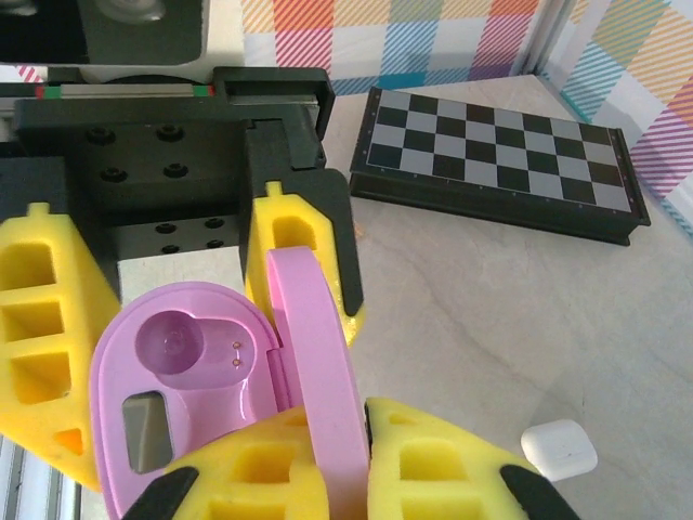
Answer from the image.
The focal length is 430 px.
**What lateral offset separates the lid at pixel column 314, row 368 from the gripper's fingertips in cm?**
Left by 0.6 centimeters.

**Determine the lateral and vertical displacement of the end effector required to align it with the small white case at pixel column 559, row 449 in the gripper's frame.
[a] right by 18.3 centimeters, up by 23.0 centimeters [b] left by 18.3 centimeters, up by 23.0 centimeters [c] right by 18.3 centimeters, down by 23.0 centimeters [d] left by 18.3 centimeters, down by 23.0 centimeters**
[c] right by 18.3 centimeters, down by 23.0 centimeters

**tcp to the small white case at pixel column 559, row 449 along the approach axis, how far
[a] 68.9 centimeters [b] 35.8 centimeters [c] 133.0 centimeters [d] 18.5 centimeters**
[d] 18.5 centimeters

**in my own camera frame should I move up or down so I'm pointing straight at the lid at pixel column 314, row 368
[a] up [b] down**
[a] up

